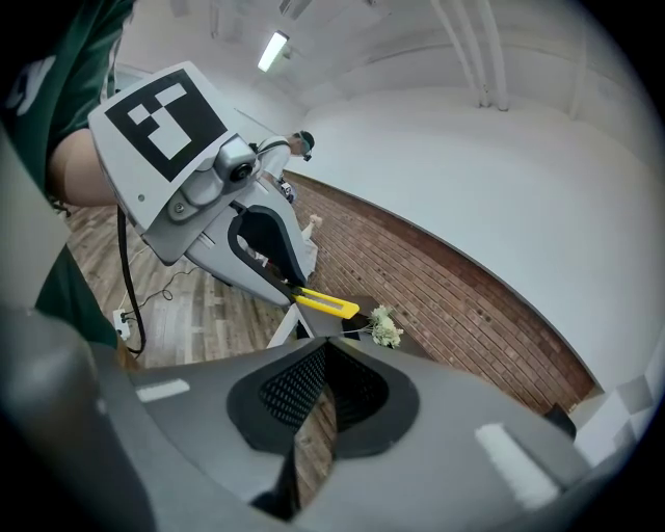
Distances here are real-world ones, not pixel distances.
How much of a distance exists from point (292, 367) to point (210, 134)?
0.133 m

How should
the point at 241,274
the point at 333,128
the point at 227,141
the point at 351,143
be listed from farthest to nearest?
the point at 333,128 → the point at 351,143 → the point at 241,274 → the point at 227,141

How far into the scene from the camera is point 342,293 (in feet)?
5.111

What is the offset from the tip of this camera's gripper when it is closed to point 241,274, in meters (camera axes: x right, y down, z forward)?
(-0.059, -0.043, 0.002)

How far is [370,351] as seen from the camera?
82 millimetres

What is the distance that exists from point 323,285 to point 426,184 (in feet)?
4.546

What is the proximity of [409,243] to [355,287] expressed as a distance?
2.048 ft

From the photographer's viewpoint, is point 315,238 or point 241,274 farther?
point 315,238

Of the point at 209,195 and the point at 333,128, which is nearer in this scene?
the point at 209,195

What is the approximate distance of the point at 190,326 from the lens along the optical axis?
88.9 centimetres

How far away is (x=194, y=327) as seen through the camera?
90.6 cm

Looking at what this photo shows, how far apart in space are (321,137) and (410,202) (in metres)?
2.071

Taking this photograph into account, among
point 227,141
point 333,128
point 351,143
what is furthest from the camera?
point 333,128

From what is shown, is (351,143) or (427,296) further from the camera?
(351,143)

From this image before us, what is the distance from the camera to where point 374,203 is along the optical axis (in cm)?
134.4

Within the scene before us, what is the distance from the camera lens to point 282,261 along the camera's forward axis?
0.160 metres

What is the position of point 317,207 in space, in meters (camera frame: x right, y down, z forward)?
(-0.175, -0.752, 2.128)

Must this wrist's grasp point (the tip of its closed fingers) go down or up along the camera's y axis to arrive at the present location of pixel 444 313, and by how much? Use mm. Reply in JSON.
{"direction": "down", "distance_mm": 311}

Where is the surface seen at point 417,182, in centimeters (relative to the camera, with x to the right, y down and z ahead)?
(69.1, -62.4, 107.9)

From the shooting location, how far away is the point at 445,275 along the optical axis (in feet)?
3.186

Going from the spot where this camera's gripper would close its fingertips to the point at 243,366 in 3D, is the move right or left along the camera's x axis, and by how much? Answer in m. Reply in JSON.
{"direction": "left", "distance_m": 0.031}

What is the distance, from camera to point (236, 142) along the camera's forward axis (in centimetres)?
7.8

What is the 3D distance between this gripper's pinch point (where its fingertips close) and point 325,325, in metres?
0.601

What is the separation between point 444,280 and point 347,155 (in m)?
1.698

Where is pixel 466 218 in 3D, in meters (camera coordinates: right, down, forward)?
(0.885, -0.276, 0.818)

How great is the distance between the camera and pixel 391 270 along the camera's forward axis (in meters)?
1.266

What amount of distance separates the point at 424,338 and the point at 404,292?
373 mm
